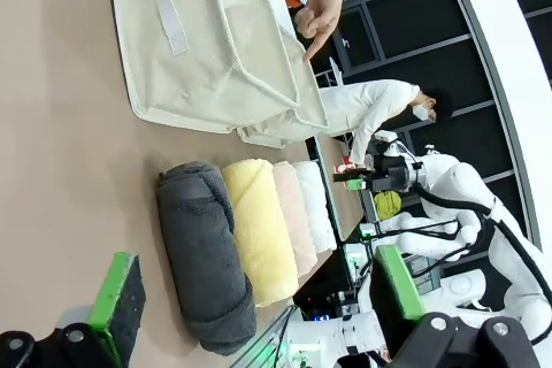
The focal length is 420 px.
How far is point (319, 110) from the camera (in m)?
0.991
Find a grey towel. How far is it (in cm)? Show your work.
Position in the image: (207, 252)
Opposite edges: (171, 268), (238, 251)
Size in pixels = √((238 - 171)² + (268 - 251)²) = 69 px
Physical size ≈ 7.4 cm
Distance = focal length · physical size / size in pixels = 420 · 7.4 / 69 = 45.0 cm
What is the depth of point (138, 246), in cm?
39.6
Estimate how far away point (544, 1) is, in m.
3.416
